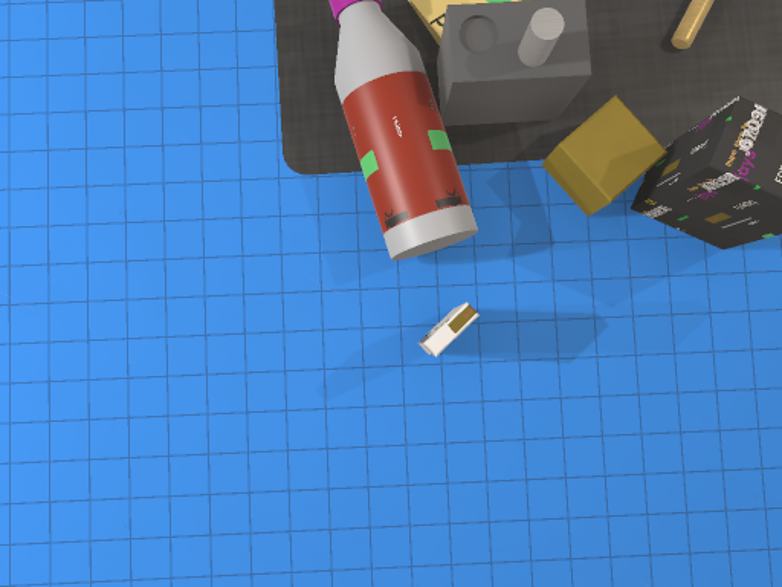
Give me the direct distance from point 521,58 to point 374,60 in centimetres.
8 cm
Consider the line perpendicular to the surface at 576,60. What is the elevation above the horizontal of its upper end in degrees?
90°
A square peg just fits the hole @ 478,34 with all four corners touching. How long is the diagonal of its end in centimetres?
2 cm
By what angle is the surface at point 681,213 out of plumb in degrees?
0°
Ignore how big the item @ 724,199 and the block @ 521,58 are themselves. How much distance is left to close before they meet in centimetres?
7 cm
